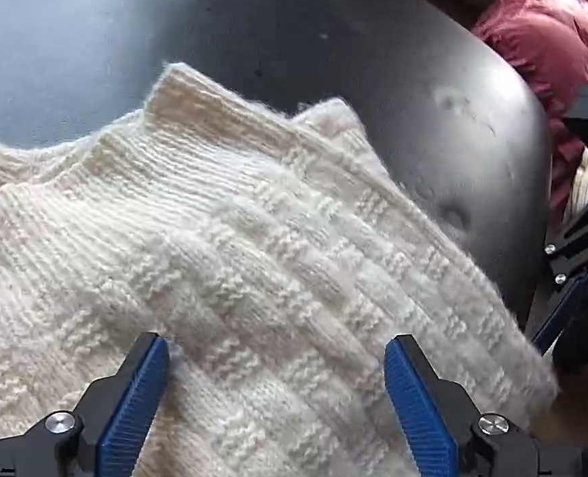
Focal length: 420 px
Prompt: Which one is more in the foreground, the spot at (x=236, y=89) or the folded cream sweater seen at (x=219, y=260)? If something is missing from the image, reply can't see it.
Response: Checking the spot at (x=236, y=89) against the folded cream sweater seen at (x=219, y=260), the one with less depth is the folded cream sweater seen at (x=219, y=260).

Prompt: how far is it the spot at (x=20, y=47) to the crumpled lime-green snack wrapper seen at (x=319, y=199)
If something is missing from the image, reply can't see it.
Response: can't see it

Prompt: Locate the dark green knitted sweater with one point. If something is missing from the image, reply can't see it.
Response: can't see it

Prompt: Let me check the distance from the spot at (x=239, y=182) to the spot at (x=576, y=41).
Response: The spot at (x=239, y=182) and the spot at (x=576, y=41) are 96.3 cm apart.

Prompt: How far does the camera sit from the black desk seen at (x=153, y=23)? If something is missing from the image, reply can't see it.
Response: The estimated depth of the black desk seen at (x=153, y=23) from the camera is 28.5 cm.

